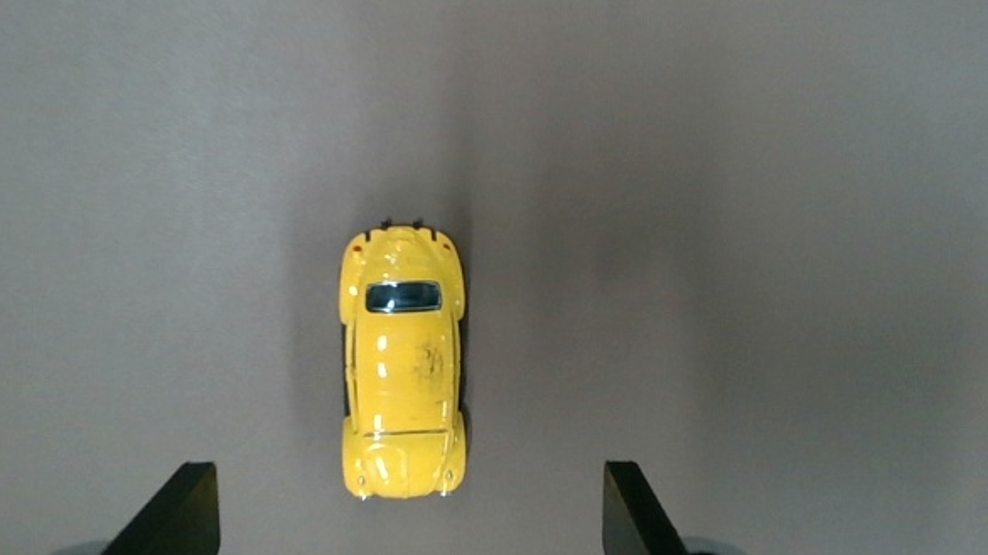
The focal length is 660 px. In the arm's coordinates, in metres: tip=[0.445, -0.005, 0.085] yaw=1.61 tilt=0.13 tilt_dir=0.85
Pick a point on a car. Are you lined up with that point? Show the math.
Car: at (402, 361)
Going straight down, the gripper lands at: (406, 377)
Error right in the picture ≈ -0.002 m
Error up in the picture ≈ 0.005 m
Picture right, in the arm's axes = (cos(yaw), sin(yaw)) = (cos(1.61), sin(1.61)) = (-0.039, 0.999)
Picture up, in the arm's axes = (-sin(yaw), cos(yaw)) = (-0.999, -0.039)
Move = error right × picture right + error up × picture up = -0.002 × (-0.039, 0.999) + 0.005 × (-0.999, -0.039) = (-0.005, -0.002) m
New position = tip + move = (0.445, -0.005) + (-0.005, -0.002) = (0.440, -0.007) m
Distance to move = √((-0.005)² + (-0.002)²) = 0.005 m
Lined up (within 0.02 m)? 0.005 < 0.02, so yes
